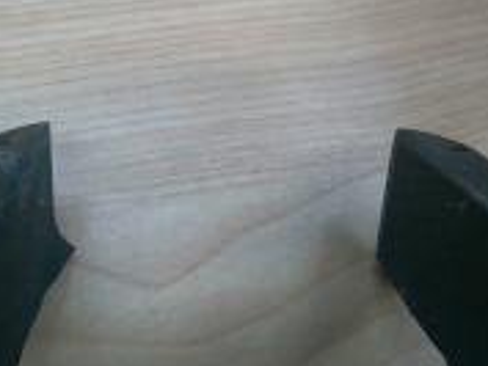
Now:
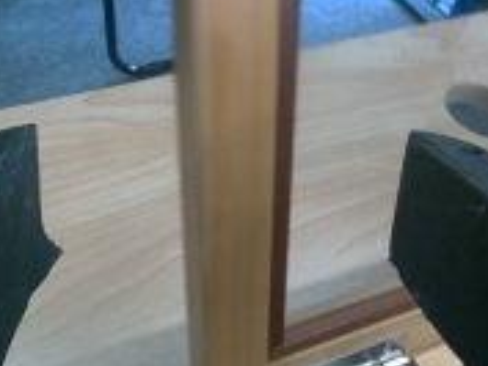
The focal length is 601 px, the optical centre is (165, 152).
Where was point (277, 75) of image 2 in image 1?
moved
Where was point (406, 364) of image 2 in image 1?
out of view
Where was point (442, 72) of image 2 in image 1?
out of view
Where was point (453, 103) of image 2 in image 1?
out of view
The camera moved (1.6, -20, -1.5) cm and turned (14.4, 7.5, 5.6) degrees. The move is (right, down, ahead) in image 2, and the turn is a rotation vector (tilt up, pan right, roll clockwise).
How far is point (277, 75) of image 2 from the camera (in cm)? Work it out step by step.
Same point in image 1: it moved, so can't triangulate
Depth ≈ 12.5 cm
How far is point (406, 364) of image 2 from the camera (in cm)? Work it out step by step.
Same point in image 1: out of view, so can't triangulate
Depth ≈ 17.9 cm
